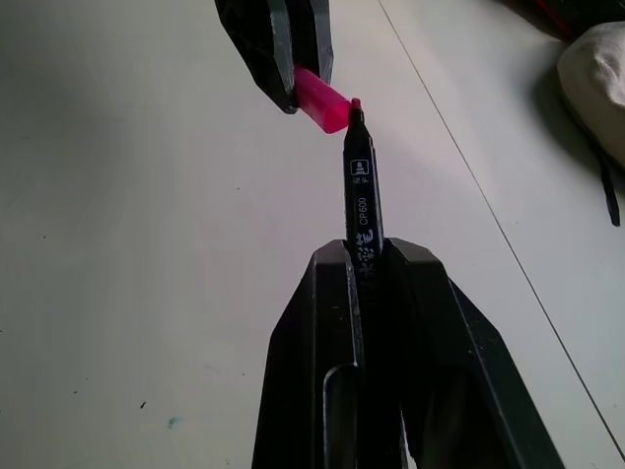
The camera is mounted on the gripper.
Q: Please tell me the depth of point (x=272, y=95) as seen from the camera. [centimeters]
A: 13.7
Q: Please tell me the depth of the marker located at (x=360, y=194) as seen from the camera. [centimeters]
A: 9.8
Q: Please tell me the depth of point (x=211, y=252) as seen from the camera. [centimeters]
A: 18.4
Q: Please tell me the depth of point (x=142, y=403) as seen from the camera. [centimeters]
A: 14.5
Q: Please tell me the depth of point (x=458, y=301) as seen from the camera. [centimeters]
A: 6.8
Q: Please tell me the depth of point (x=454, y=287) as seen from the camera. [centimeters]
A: 7.1
